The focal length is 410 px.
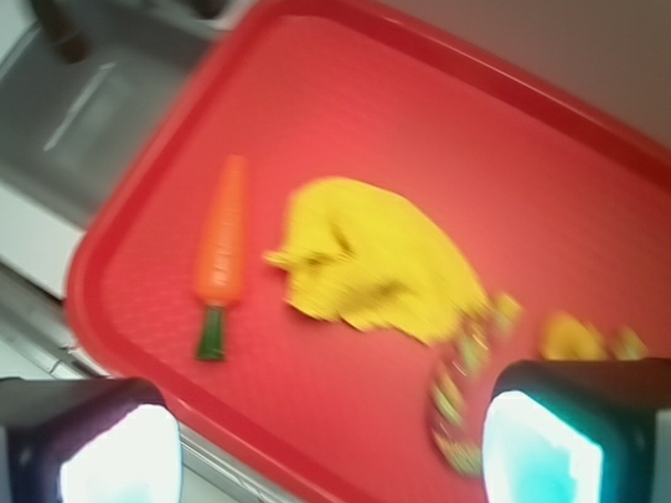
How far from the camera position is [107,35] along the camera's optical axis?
11.33 inches

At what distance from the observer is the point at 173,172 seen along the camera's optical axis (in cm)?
26.1

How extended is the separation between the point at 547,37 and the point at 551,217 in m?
0.12

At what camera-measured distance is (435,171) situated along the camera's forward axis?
0.878 ft

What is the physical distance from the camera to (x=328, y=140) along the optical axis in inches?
10.61

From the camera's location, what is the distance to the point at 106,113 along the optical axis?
0.27m

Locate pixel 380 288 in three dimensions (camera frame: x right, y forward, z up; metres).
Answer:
(0.026, 0.235, -0.021)

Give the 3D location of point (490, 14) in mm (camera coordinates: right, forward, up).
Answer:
(104, 269, 158)

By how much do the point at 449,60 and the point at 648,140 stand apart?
150mm

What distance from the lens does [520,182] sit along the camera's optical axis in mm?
269

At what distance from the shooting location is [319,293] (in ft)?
0.76

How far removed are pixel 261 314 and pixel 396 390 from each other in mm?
90

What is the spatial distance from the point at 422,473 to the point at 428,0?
30.1 centimetres

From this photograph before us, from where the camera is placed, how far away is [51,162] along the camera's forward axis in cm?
26.4

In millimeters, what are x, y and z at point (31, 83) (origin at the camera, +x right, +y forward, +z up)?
(-224, 277, 125)

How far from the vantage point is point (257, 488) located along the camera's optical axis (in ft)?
0.71

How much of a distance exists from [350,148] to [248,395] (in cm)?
16.6

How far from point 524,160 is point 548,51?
7.7 centimetres
